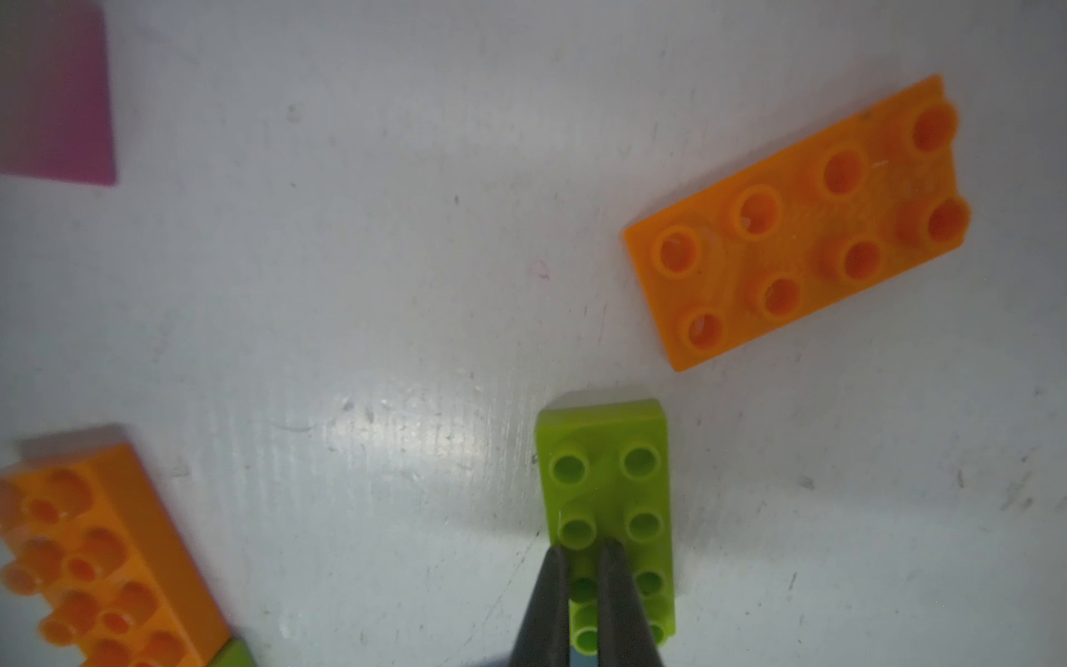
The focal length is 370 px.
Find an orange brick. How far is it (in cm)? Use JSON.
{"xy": [850, 207], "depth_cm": 7.6}
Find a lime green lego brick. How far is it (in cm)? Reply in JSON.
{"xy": [602, 446], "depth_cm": 9.0}
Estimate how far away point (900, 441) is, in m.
0.10
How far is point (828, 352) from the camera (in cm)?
9.2
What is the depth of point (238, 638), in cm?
11.4
